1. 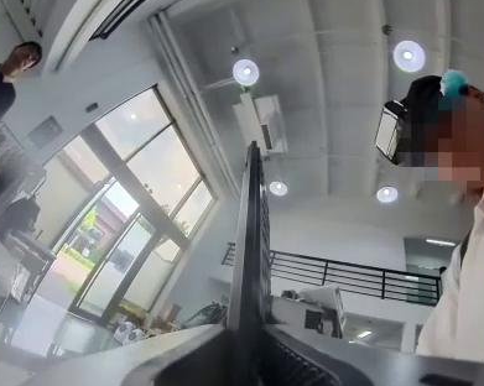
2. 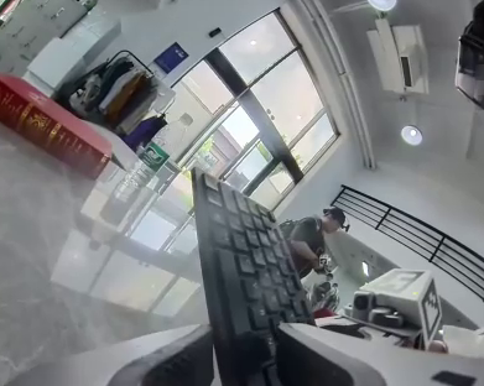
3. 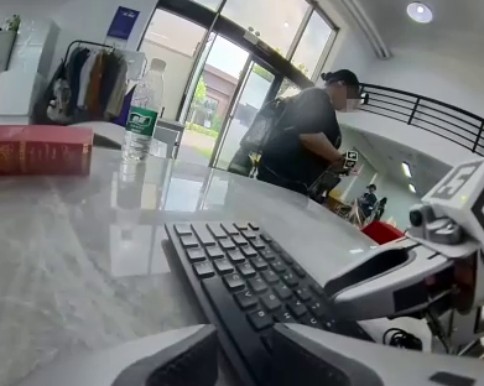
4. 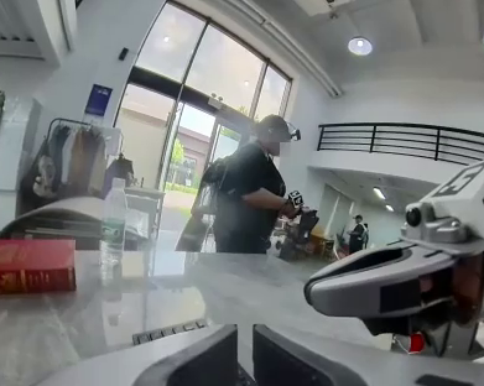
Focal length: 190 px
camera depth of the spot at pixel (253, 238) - 3.3 feet
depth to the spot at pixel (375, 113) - 13.6 feet
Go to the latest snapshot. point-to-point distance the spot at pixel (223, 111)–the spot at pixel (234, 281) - 12.8 feet
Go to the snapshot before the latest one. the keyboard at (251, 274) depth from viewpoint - 0.5 feet
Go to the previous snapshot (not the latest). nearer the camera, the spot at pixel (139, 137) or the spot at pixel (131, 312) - the spot at pixel (131, 312)
